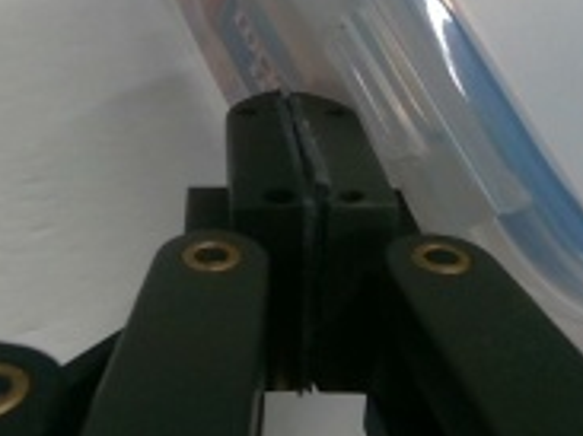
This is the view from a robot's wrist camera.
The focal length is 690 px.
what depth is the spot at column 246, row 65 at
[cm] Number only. 12.4
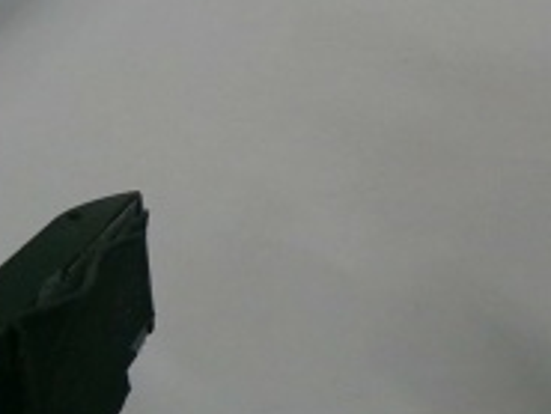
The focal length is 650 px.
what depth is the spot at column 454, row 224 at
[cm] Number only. 15.4
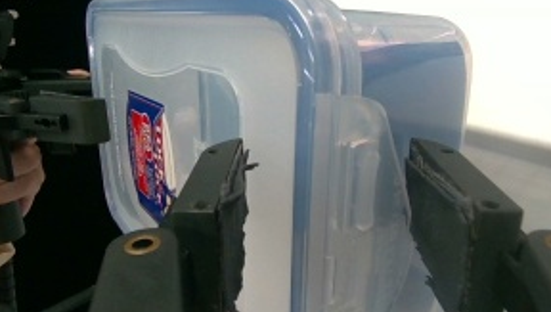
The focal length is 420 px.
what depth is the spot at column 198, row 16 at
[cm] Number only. 12.9
